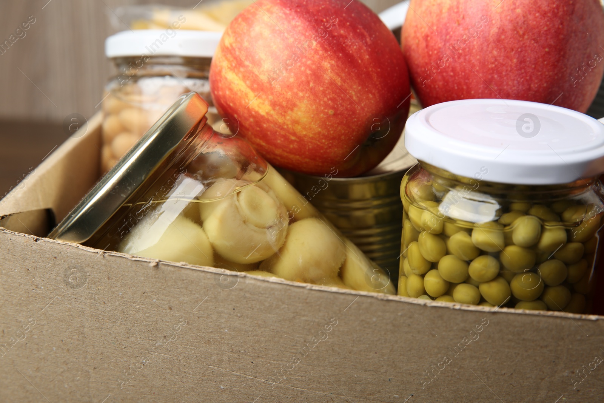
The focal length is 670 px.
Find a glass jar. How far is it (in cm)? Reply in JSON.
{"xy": [214, 209], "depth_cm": 25.4}
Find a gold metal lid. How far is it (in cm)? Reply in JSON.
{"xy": [135, 169], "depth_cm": 24.6}
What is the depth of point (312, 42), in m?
0.283
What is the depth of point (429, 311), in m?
0.223
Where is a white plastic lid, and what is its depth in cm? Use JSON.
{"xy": [163, 43], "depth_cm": 33.9}
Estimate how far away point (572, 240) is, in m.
0.230
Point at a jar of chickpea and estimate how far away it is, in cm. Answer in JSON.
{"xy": [152, 82], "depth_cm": 36.0}
